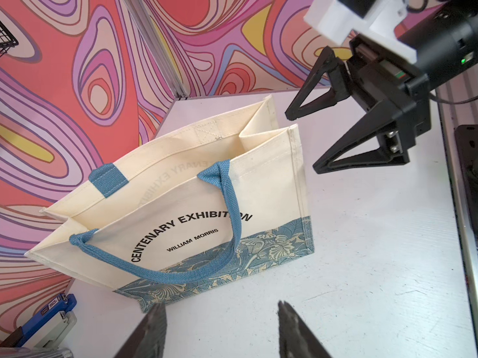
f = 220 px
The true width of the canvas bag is 12.9 in.
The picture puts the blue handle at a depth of 8.9 in.
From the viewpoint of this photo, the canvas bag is 10.7 in away.
